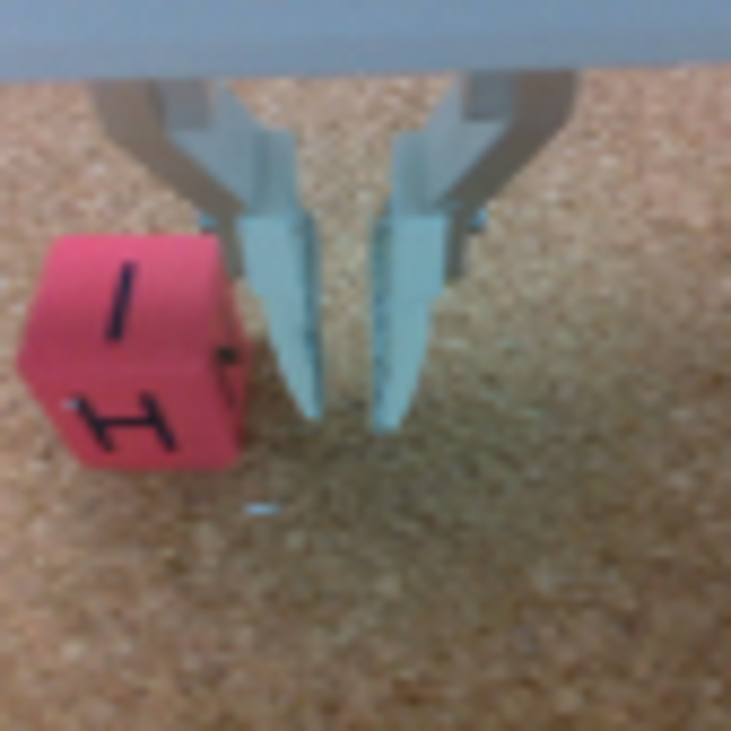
Measure the straight-line distance from the surface at 482,274 to the pink block at 134,369.
(A) 9.2 centimetres
(B) 17.4 centimetres
Answer: A
The surface at 369,117 from the surface at 160,291, distance?
(A) 7.1 centimetres
(B) 10.6 centimetres
Answer: B
How far apart are the surface at 657,152 and the surface at 100,648 in real space, point to point?
(A) 8.8 centimetres
(B) 18.0 centimetres
Answer: B
Is the separation between the pink block at 134,369 and the camera under 9 centimetres?
(A) No
(B) Yes
Answer: A
Between the surface at 648,648 and the surface at 648,160, what's closest to the camera?
(A) the surface at 648,648
(B) the surface at 648,160
Answer: A
For the log: distance between the surface at 648,160 and the surface at 648,648?
(A) 8.9 centimetres
(B) 12.9 centimetres
(C) 18.9 centimetres
(D) 6.1 centimetres
Answer: B
Camera distance of the surface at 657,152?
(A) 7.8 centimetres
(B) 24.2 centimetres
(C) 13.8 centimetres
Answer: B
For this image, determine the depth of the surface at 369,117.
(A) 25.5 centimetres
(B) 15.6 centimetres
(C) 41.7 centimetres
(D) 9.6 centimetres
Answer: A
